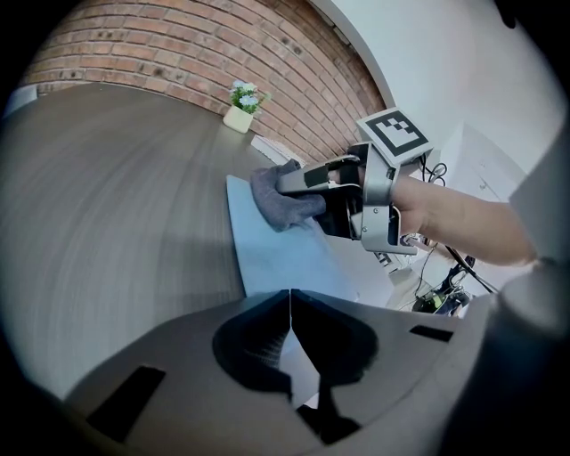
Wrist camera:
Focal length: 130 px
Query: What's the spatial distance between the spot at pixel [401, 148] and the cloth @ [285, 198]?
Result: 13.9 cm
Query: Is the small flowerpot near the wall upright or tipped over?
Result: Upright.
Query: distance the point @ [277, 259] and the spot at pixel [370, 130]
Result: 16.9 cm
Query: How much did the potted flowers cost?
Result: I can't tell from the photo.
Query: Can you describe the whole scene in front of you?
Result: A person's arm with a gripper device is holding a bunched grey cloth over a light blue sheet at the edge of a table. A small potted plant with pale flowers stands near a brick wall, and a square black-and-white marker is mounted on the device. Cables and other items are visible off to the right, and my own dark gripper jaws are at the bottom.
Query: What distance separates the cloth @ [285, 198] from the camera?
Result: 16.9 cm
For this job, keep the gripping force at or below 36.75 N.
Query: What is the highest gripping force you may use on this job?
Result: The highest gripping force I may use is 36.75 N.
